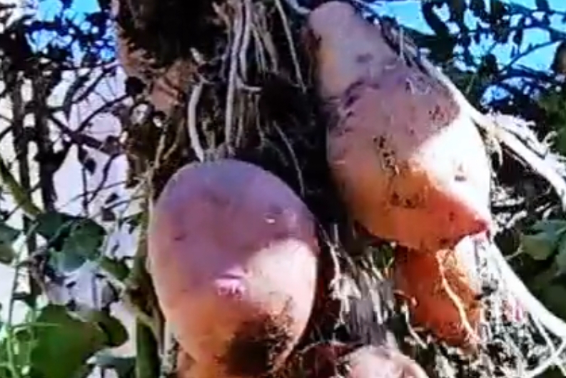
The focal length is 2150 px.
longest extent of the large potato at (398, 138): 12 centimetres
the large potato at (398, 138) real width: 6 centimetres
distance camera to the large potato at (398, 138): 95 centimetres
